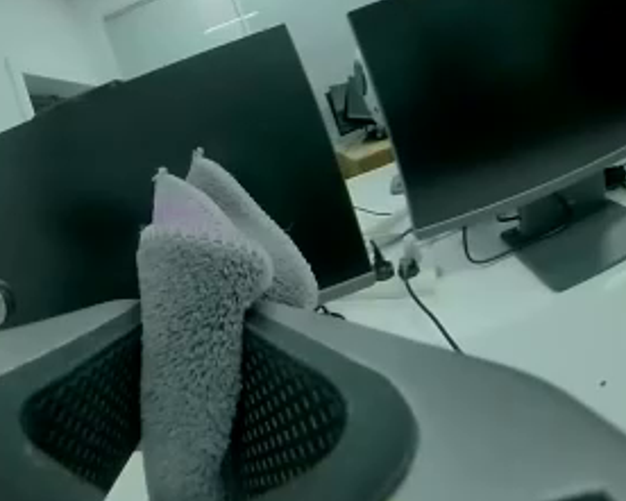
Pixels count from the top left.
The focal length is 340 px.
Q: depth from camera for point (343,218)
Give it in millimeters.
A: 408
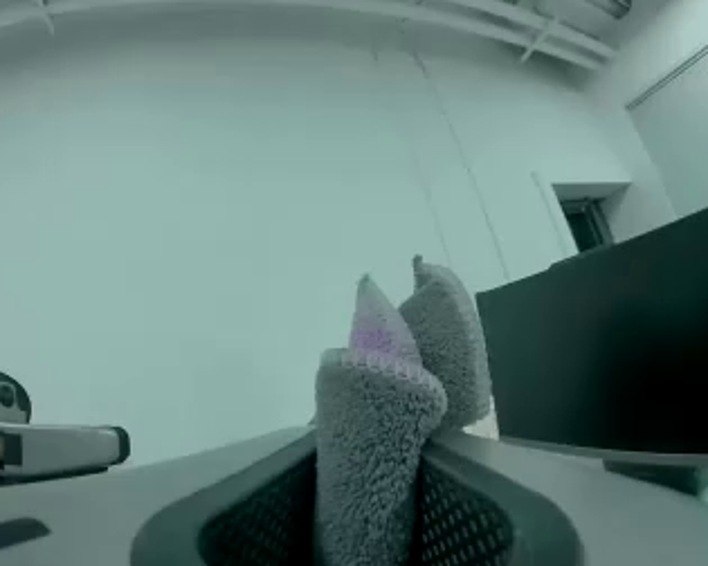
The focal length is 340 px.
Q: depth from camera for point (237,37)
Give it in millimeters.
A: 1576
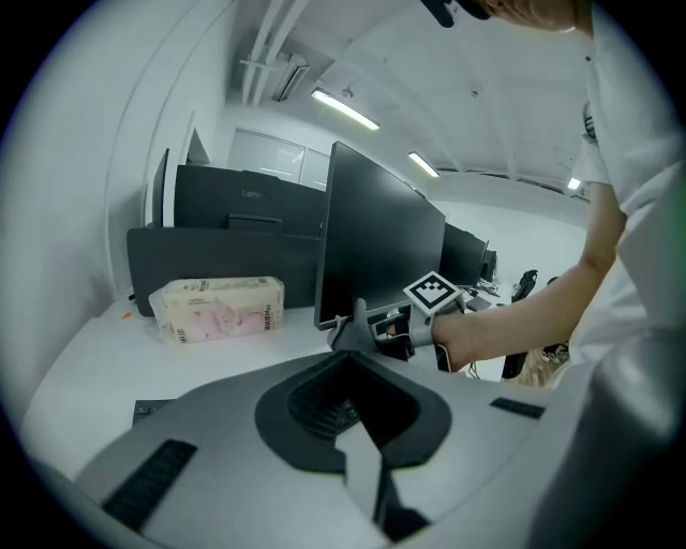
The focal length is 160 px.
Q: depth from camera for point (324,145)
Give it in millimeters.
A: 2480
